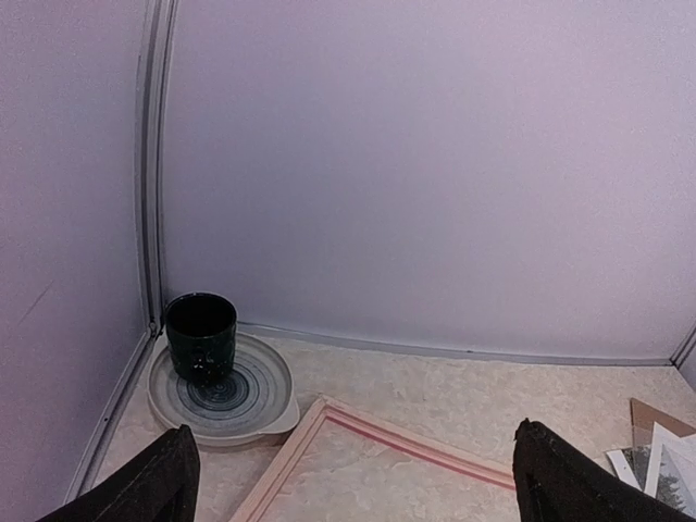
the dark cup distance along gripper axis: 0.328 m
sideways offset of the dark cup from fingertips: 0.194 m left
